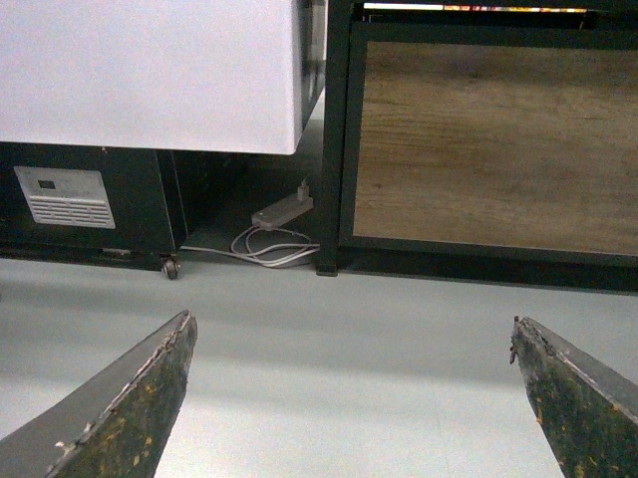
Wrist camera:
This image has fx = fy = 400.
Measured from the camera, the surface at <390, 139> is 77.9 centimeters away.
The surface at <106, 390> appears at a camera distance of 6.8 centimeters.
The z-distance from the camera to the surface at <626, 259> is 89.4 centimeters.
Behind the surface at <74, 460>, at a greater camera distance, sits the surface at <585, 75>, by 64.3 centimeters.
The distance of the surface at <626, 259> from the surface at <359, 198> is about 62.6 centimeters.
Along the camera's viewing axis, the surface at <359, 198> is 86.8 centimeters out.
